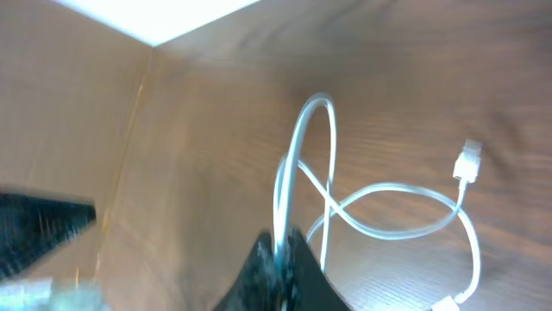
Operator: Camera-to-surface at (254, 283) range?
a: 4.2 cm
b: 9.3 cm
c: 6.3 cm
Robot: c: 6.3 cm
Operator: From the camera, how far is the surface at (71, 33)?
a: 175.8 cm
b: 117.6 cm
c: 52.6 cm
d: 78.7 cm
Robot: d: 78.7 cm
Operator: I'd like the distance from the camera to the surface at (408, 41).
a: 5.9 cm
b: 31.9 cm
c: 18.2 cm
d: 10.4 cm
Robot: b: 31.9 cm
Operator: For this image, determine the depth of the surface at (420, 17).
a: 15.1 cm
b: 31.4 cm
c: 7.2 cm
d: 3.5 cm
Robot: b: 31.4 cm
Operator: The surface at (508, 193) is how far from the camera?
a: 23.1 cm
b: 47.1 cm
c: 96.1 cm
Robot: a: 23.1 cm
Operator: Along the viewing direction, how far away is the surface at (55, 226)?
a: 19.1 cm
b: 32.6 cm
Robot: a: 19.1 cm
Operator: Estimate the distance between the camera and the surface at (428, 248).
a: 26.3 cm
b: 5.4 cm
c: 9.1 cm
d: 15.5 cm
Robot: a: 26.3 cm
